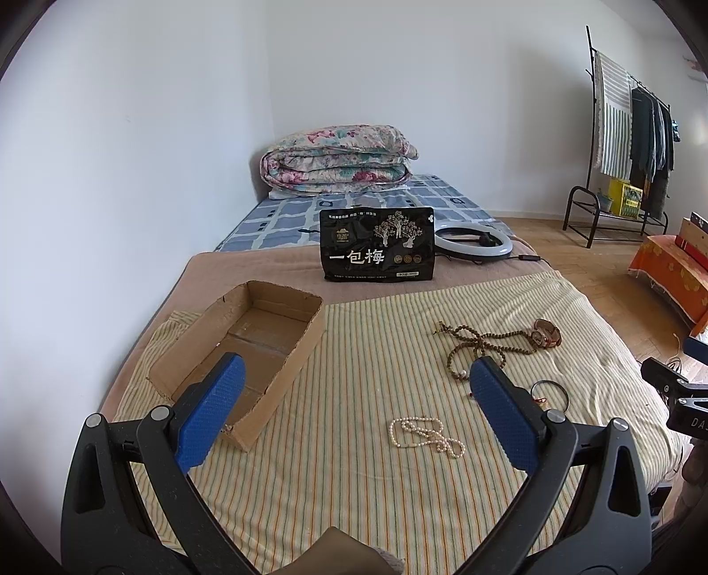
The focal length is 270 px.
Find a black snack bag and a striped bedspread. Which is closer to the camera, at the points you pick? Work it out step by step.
Black snack bag: at (365, 244), depth: about 55.8 cm
Striped bedspread: at (323, 464), depth: about 25.8 cm
Compare the depths: 25.8 < 55.8
Answer: striped bedspread
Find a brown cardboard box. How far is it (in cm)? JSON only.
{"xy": [271, 324], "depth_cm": 45.6}
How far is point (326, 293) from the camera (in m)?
0.55
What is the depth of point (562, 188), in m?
1.70
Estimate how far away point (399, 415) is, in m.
0.31
